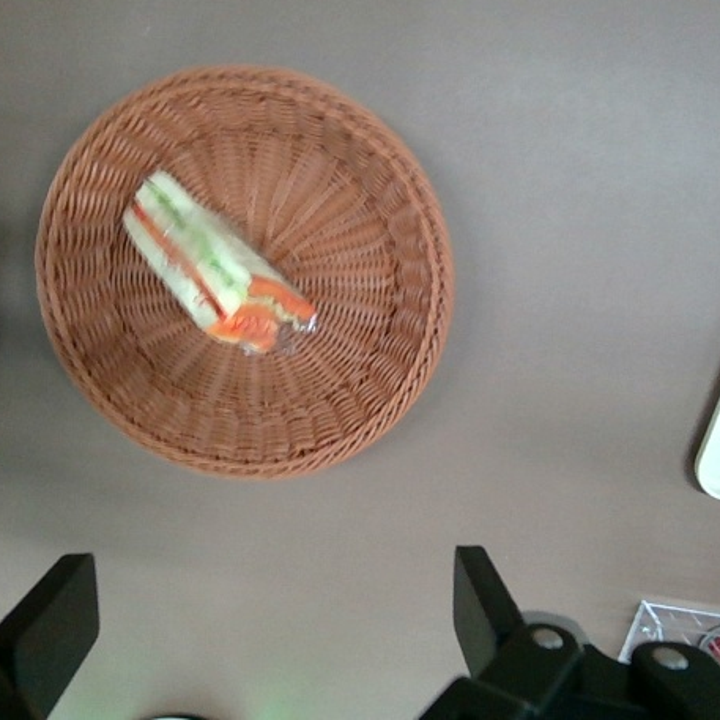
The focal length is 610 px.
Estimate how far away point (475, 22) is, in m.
0.432
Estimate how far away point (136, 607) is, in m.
0.567
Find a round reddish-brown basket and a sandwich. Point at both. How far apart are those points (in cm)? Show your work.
Round reddish-brown basket: at (372, 391), depth ≈ 47.8 cm
Sandwich: at (216, 271), depth ≈ 37.6 cm
Gap in the image plane ≈ 12.7 cm
Depth gap = 47.8 − 37.6 = 10.2 cm
Distance = √(gap in the image plane² + depth gap²) = √(12.7² + 10.2²) = 16.3 cm
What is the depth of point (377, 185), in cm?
43.7
